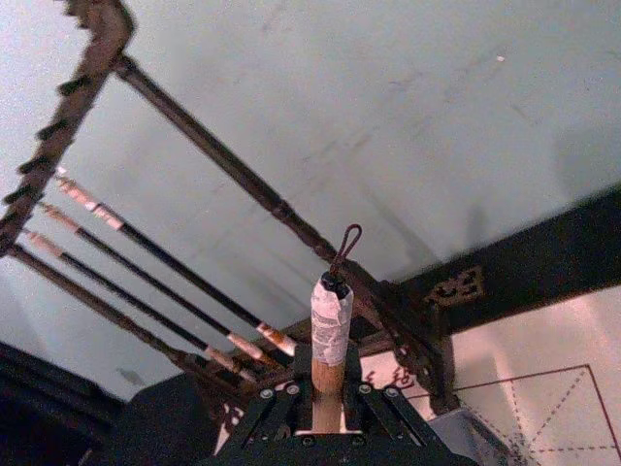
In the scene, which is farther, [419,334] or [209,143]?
[419,334]

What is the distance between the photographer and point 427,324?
0.33m

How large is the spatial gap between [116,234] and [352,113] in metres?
0.36

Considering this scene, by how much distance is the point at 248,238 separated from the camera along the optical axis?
461 millimetres

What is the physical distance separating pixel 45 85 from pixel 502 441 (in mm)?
500

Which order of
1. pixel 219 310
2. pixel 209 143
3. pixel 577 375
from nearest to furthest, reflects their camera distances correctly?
pixel 209 143, pixel 577 375, pixel 219 310

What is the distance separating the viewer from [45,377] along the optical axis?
0.88 metres

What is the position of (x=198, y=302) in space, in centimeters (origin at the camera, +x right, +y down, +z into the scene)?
(-16.6, 10.4, 57.8)

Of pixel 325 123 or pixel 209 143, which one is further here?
pixel 325 123

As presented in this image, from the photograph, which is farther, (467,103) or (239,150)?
(239,150)

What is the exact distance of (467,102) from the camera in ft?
0.99

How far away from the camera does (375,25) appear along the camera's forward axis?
0.28 metres

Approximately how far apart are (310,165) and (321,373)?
251 millimetres

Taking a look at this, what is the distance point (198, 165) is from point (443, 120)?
0.798 feet

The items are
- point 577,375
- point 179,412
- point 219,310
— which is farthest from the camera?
point 179,412

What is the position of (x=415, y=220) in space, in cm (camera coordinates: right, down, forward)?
(11.0, -1.3, 39.1)

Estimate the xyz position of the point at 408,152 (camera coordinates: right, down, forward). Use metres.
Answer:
(0.090, -0.072, 0.341)

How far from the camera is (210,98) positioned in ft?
1.12

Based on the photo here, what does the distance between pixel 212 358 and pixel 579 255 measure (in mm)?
357

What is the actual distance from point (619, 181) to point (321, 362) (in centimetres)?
32.2

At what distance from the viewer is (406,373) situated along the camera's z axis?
1.160 feet

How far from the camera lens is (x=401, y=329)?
292mm

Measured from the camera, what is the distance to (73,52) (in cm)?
34.3
